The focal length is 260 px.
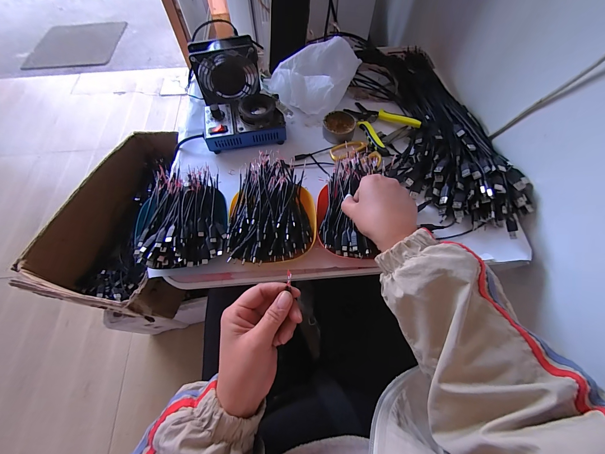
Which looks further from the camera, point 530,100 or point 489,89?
point 489,89

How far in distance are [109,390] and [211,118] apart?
2.760 feet

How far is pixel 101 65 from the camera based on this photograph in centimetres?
146.6

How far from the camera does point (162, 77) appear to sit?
138.3 cm

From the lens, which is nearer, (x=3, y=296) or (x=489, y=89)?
(x=489, y=89)

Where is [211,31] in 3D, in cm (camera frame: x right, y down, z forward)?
(-42.6, -91.1, 122.9)

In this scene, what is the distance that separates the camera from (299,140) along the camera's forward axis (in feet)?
1.737

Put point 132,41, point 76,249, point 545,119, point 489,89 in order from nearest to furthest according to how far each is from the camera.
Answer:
point 545,119 < point 489,89 < point 76,249 < point 132,41

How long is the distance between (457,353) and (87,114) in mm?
1792

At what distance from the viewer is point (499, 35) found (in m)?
0.447

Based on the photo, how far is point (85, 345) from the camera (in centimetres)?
82.8

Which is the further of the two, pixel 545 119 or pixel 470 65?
pixel 470 65

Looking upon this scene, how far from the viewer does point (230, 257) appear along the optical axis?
0.371 m

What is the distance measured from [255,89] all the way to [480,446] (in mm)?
630

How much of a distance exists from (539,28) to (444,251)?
395mm

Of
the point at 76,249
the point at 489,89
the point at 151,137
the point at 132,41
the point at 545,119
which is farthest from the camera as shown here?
the point at 132,41

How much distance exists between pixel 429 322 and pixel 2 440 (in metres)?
1.148

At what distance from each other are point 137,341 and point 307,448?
765mm

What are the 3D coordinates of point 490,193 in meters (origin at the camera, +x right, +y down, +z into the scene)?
(0.292, -0.052, 0.410)

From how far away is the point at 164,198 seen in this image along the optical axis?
0.413 meters

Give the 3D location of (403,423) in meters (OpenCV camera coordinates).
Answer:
(0.116, 0.226, 0.302)

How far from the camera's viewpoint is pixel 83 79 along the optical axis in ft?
4.748

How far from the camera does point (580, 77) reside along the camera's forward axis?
33.7 centimetres
